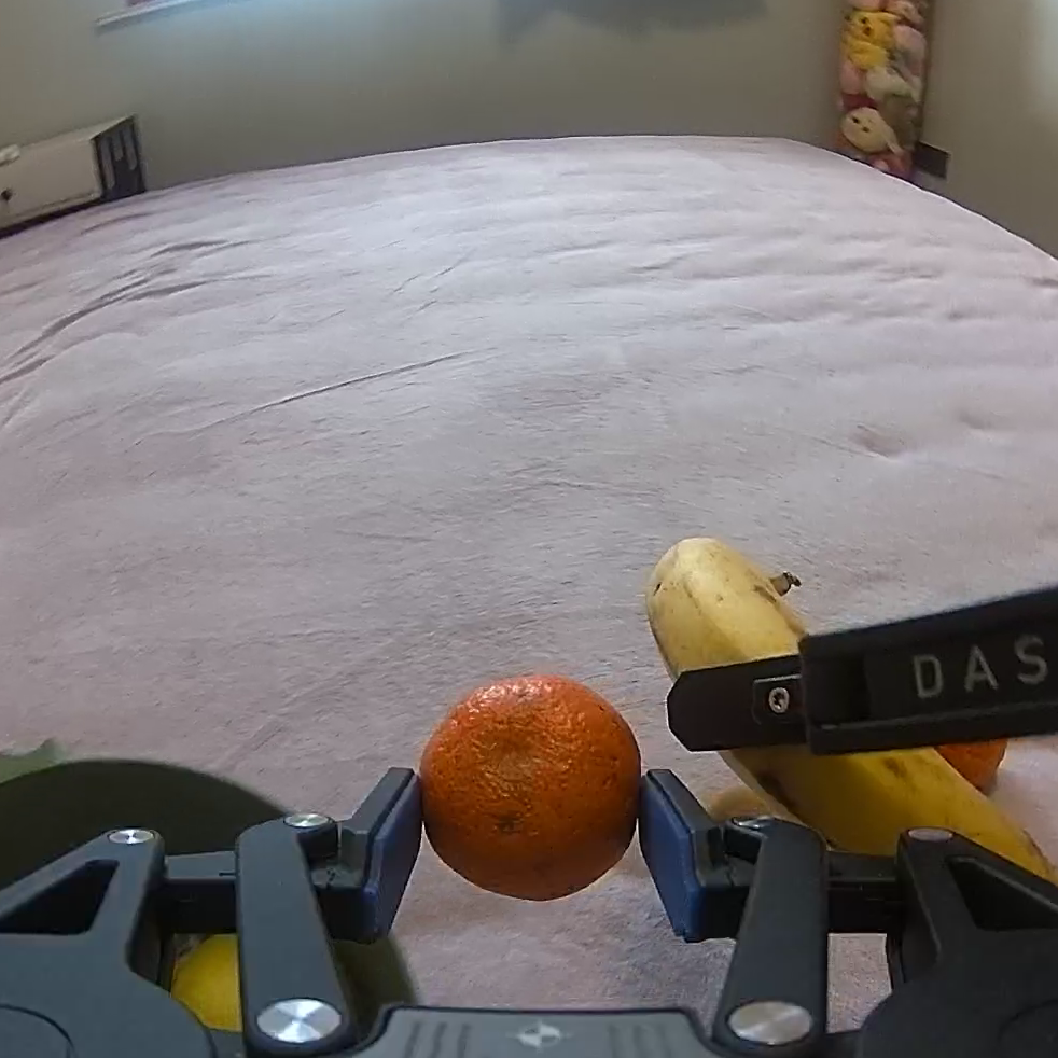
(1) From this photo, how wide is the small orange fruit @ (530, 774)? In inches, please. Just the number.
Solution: 1.6
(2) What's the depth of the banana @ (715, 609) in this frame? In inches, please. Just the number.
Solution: 7.6
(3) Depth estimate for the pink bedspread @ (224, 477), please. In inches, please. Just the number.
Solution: 20.0
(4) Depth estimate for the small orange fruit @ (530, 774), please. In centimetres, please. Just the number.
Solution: 14.6
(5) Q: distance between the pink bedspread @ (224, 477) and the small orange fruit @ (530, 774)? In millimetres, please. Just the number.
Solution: 433
